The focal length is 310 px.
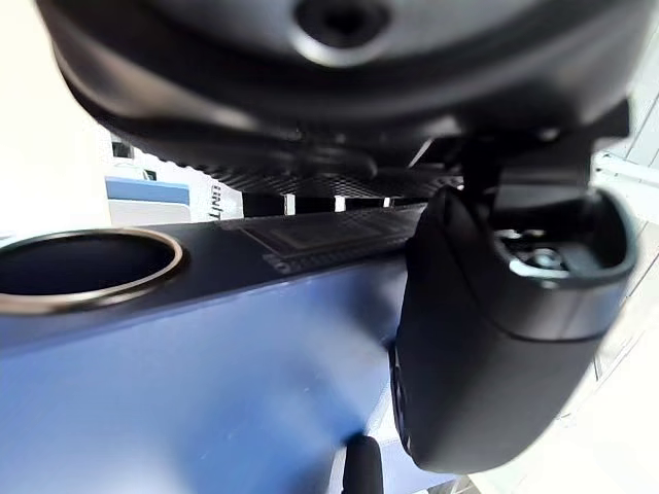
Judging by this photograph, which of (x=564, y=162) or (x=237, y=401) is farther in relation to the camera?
(x=237, y=401)

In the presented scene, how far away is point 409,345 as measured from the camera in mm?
71

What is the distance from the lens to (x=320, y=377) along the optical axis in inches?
3.19

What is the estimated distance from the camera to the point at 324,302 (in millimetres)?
69

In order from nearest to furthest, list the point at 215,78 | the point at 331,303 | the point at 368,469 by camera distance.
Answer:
the point at 215,78, the point at 331,303, the point at 368,469

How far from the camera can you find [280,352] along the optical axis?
0.07 metres

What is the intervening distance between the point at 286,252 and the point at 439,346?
0.126ft

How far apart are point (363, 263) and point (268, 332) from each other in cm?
2.6

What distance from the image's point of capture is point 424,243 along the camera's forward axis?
0.06 meters

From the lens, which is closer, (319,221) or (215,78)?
(215,78)

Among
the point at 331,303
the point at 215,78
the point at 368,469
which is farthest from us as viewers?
the point at 368,469

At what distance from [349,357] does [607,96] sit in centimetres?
7.3

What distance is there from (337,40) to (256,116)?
0.053 feet

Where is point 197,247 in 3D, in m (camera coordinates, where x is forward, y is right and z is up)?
(0.066, -0.031, 0.003)

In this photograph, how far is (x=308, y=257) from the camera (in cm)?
7.0

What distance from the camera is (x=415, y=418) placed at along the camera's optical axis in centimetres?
7.1

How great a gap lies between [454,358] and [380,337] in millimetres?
32

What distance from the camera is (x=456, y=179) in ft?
0.22

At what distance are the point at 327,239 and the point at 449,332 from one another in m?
0.04

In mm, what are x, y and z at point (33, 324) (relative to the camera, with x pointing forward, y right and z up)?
(46, -47, -9)

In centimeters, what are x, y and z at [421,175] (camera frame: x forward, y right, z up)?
(6.5, 1.7, 1.9)

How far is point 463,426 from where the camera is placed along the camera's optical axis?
0.201 feet

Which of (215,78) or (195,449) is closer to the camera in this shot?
(215,78)
